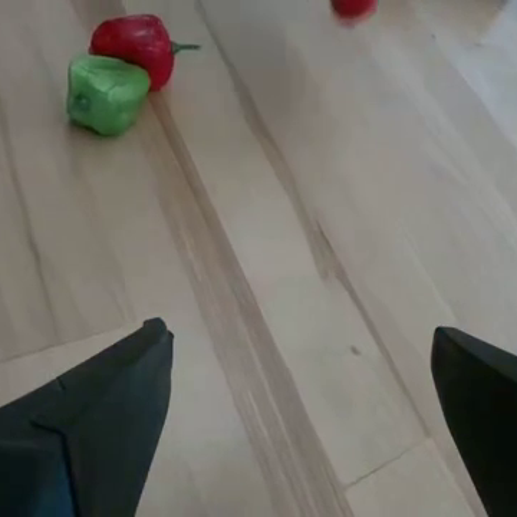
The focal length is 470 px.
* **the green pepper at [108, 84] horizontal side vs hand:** left
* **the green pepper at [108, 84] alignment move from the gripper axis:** left 73 mm, up 57 mm
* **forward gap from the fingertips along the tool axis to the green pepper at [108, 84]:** 100 mm
